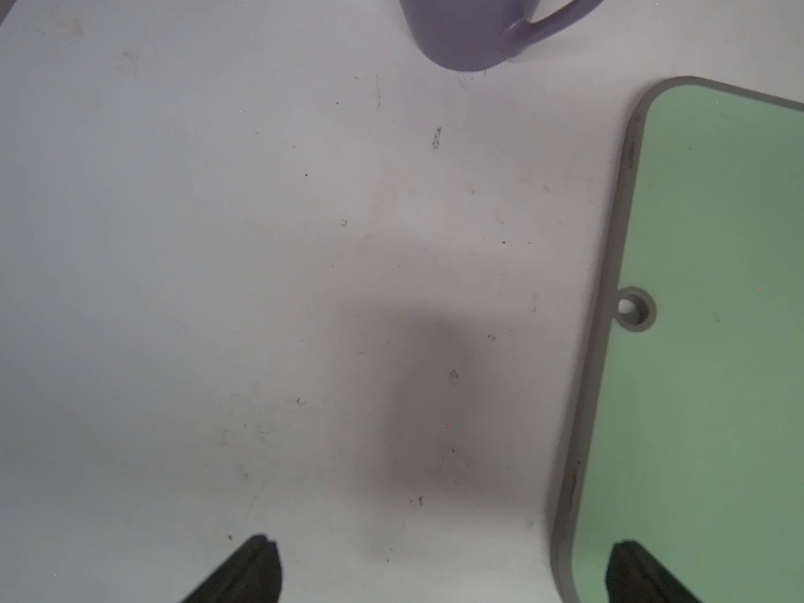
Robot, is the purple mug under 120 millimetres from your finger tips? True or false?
False
